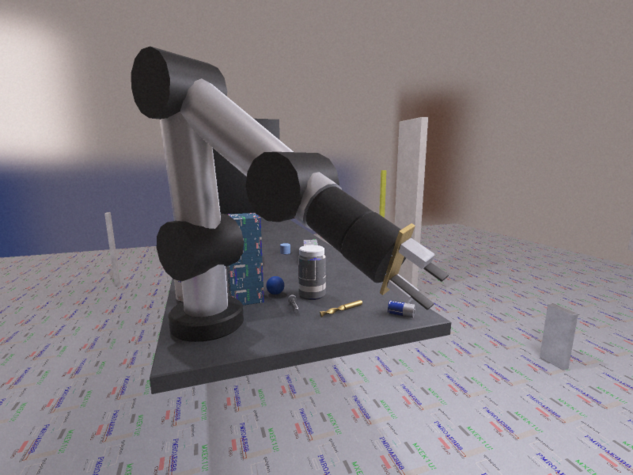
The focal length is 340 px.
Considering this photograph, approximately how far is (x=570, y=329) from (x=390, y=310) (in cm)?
181.1

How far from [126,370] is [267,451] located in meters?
1.067

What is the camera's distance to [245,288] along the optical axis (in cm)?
72.8

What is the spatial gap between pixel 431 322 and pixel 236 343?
0.366 metres

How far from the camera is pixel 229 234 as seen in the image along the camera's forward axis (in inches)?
23.83

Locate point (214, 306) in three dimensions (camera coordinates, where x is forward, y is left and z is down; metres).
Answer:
(0.608, 0.184, 0.124)

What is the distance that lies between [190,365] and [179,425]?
1.322m

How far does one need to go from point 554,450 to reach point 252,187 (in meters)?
1.721

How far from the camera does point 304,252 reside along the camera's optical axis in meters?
0.738

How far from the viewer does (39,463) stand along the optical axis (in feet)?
4.508

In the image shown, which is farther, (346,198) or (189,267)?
(189,267)

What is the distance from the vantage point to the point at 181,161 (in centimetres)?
55.0

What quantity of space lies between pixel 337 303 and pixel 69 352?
224.9 cm

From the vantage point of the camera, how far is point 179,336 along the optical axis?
0.589 meters

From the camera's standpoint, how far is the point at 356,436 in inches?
59.07

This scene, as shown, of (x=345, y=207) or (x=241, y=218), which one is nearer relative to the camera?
(x=345, y=207)

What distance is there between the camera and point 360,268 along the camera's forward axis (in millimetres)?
433

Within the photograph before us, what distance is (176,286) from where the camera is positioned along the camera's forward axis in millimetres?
745

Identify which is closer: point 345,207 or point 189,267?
point 345,207

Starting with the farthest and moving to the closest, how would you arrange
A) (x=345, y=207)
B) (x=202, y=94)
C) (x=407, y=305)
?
1. (x=407, y=305)
2. (x=202, y=94)
3. (x=345, y=207)

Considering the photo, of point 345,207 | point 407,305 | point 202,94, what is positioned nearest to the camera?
point 345,207

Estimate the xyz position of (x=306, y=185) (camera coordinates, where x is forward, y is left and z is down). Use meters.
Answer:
(0.478, 0.014, -0.073)

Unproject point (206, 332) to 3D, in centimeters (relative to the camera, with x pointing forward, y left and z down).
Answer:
(58.2, 18.8, 16.2)
